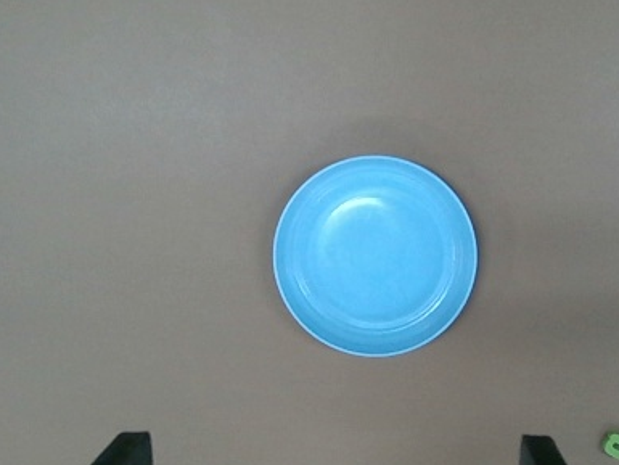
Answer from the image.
Q: I need the actual distance from the surface at (x=586, y=452) to the blue plate seen at (x=377, y=256), not the on-screen one. Use millimeters.
A: About 305 mm.
Q: Need depth of the surface at (x=618, y=58) from the camera. Use millimeters.
A: About 575 mm.
Q: how far away is the blue plate seen at (x=377, y=256) from the camera in this shot
Use millimeters.
A: About 626 mm.
Q: How far is the surface at (x=26, y=135) to the surface at (x=185, y=234)? Use millimeters.
A: About 189 mm.
Q: Give me the range from the camera to the surface at (x=53, y=419). Use millimeters.
A: About 701 mm.
Q: distance from camera to the surface at (x=185, y=234)? Use millimeters.
A: About 655 mm.
